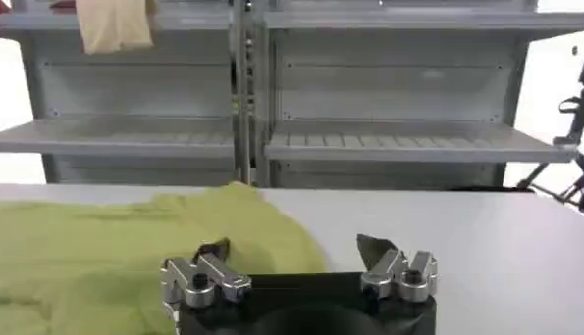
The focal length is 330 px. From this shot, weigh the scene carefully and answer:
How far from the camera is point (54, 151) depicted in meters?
0.999

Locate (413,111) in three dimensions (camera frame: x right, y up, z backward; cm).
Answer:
(47.9, 22.1, -128.9)

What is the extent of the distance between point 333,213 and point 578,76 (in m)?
1.323

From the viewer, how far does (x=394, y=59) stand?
1.232 m

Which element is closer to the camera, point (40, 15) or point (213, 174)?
point (40, 15)

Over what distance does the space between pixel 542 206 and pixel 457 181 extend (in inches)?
36.22

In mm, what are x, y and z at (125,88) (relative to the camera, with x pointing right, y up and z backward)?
(-674, 318, -1309)

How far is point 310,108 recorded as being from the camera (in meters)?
1.308

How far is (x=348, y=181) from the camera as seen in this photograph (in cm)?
137.0

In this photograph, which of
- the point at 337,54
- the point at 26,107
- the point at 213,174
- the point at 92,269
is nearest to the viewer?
the point at 92,269

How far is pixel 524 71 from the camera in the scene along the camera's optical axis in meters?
1.207

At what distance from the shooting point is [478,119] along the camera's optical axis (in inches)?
50.68

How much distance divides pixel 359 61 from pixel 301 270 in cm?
107.6

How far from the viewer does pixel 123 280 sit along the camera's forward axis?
0.930 ft

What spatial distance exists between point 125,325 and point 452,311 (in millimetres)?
272

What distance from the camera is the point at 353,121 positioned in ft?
4.286

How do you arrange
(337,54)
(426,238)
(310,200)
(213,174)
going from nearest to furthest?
1. (426,238)
2. (310,200)
3. (337,54)
4. (213,174)

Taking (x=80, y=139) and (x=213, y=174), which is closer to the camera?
(x=80, y=139)

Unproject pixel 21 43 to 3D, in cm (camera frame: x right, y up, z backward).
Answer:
(-104.0, 47.6, -124.1)

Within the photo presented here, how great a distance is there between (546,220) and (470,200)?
0.094m

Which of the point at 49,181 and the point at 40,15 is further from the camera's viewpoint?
the point at 49,181

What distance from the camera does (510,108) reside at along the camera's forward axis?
1.249m

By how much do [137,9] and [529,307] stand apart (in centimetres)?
102.1
